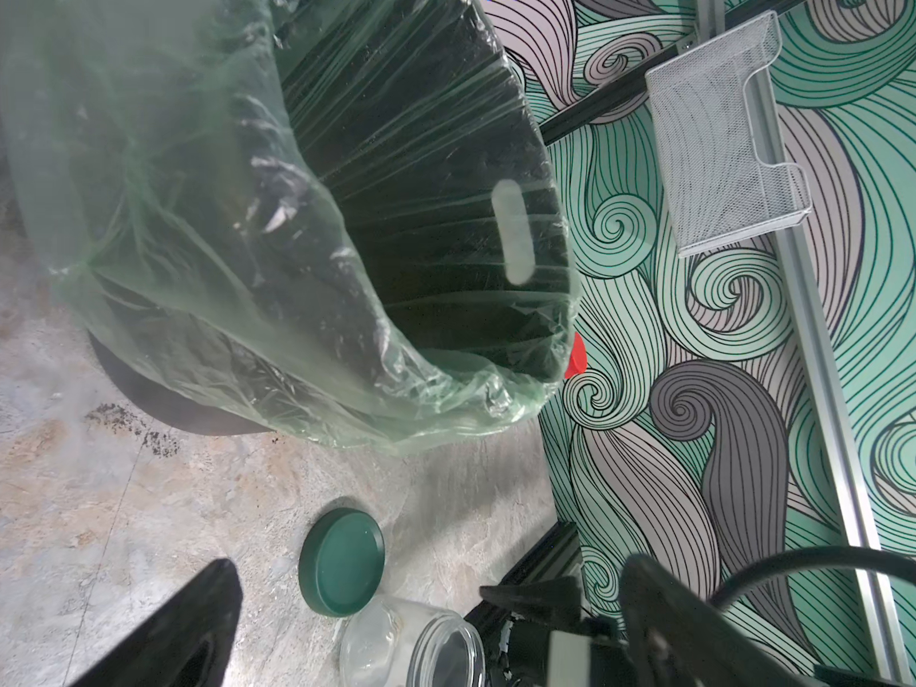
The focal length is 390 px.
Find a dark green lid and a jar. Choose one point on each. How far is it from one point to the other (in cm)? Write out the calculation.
Dark green lid: at (343, 545), depth ~ 34.3 cm
Jar: at (397, 628), depth ~ 36.2 cm
Difference in the image plane ~ 9.4 cm
Depth difference = 36.2 - 34.3 = 1.9 cm
Distance = sqrt(difference in the image plane**2 + depth difference**2) = sqrt(9.4**2 + 1.9**2) = 9.6 cm
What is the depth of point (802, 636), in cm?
58.1
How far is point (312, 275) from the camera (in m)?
0.09
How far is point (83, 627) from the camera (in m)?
0.23
